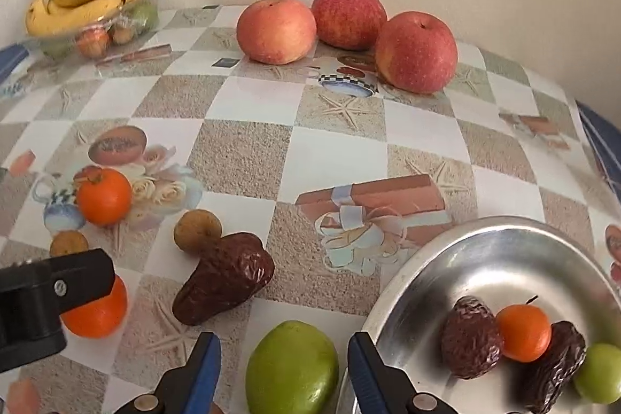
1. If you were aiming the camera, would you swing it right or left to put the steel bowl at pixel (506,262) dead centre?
right
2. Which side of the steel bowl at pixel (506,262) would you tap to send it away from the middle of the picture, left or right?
left
